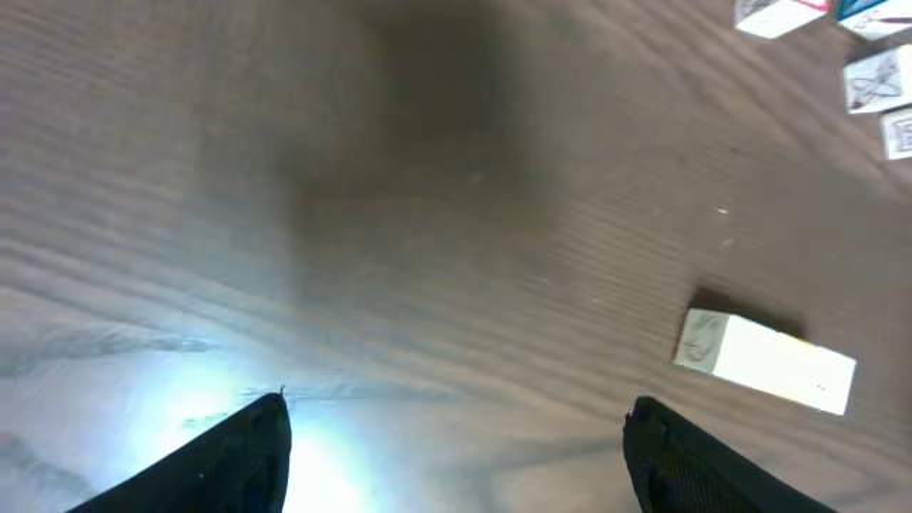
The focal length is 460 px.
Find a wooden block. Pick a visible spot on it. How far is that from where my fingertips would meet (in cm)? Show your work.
Where the fingertips would meet: at (454, 421), depth ~ 9.5 cm
Wooden block: at (878, 76), depth ~ 26.7 cm
Ahead = object depth - fingertip depth = 26.7 - 9.5 = 17.2 cm
Right of the fingertips ~ 24.5 cm
Down from the fingertips ~ -13.9 cm
Straight-line distance = sqrt(ahead**2 + right**2 + down**2) = sqrt(17.2**2 + 24.5**2 + (-13.9)**2) = 33.0 cm
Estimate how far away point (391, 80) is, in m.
0.20
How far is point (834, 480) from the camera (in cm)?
28.2
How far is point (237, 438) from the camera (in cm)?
7.5
